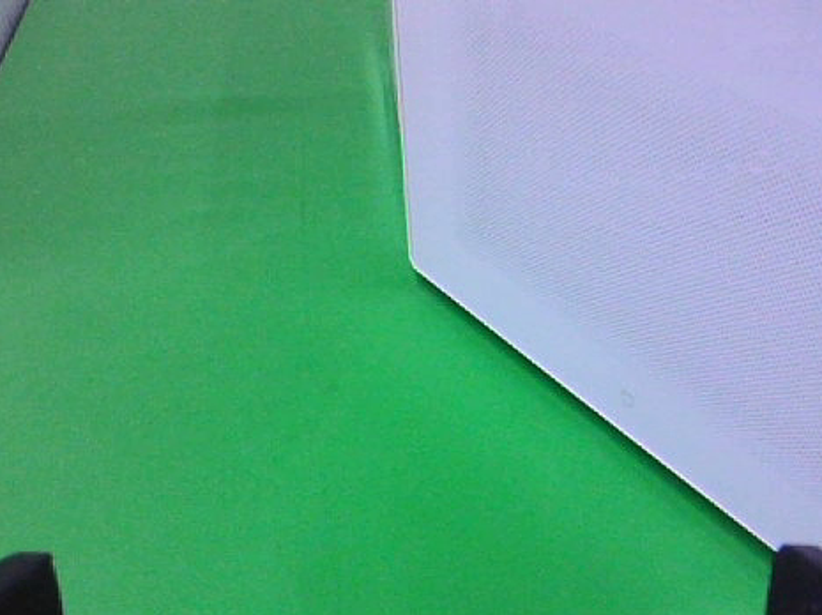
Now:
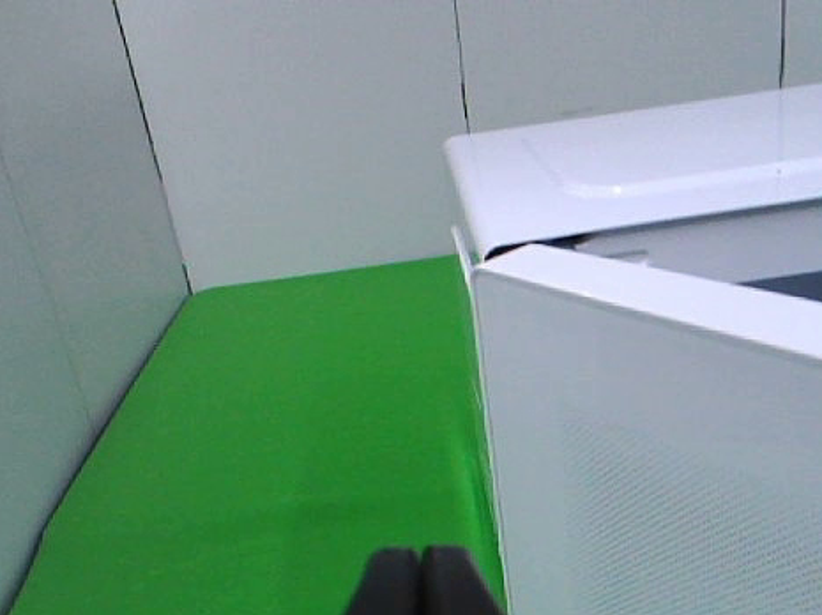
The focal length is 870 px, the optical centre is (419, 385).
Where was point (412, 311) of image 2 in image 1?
out of view
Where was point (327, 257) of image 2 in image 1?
out of view
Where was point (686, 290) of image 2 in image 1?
out of view
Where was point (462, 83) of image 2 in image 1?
out of view
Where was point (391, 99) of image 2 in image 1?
out of view
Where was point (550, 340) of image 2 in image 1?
out of view
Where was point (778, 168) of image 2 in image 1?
out of view
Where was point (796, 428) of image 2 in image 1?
out of view
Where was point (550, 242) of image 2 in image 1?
out of view
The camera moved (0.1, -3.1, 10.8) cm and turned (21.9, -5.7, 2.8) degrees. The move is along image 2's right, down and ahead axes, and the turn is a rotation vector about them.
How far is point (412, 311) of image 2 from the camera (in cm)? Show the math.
Match in image 1: out of view, so can't triangulate
Depth by eye ≈ 90.0 cm
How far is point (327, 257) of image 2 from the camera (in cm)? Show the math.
Match in image 1: out of view, so can't triangulate
Depth by eye ≈ 104.4 cm
